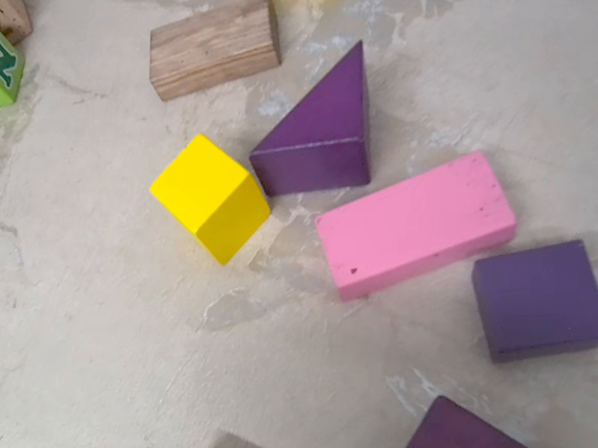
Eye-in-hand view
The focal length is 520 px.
the pink bar long side (centimeters) ... 6
width of the pink bar (centimeters) ... 3
the purple cube at (539, 300) camera distance (centimeters) ... 16
